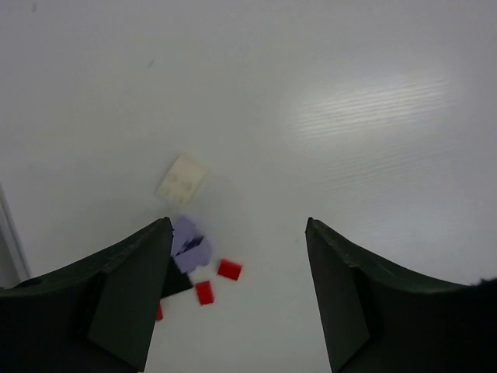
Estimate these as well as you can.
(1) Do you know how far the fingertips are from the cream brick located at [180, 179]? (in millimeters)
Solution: 180
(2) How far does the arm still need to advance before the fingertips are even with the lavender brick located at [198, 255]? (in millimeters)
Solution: 64
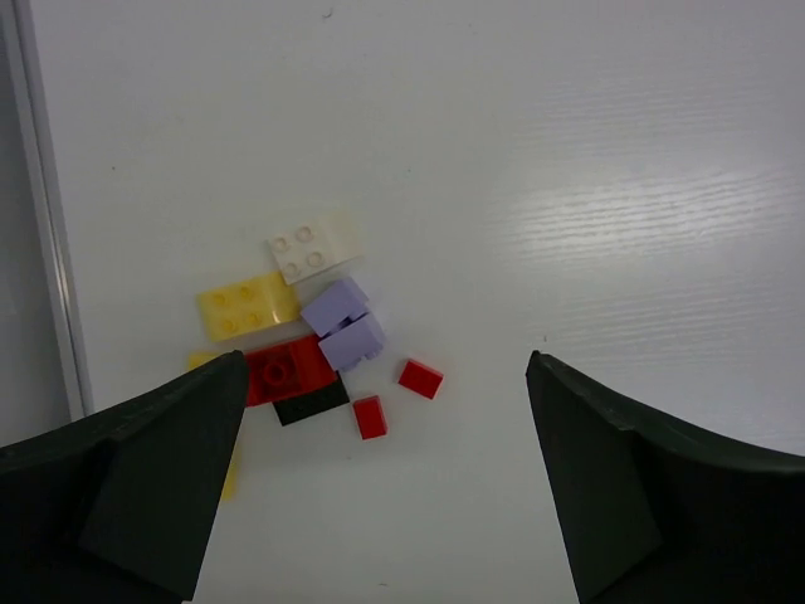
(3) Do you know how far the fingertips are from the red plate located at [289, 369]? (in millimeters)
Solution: 160
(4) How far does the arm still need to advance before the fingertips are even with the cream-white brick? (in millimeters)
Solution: 137
